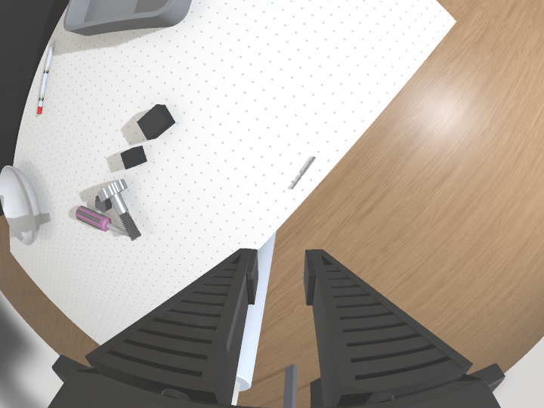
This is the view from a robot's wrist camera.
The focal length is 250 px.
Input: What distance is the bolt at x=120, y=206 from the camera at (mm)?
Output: 315 mm
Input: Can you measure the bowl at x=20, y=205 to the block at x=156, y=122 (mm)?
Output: 491 mm
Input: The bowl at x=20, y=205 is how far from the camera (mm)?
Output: 375 mm
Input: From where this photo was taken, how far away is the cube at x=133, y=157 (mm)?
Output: 295 mm
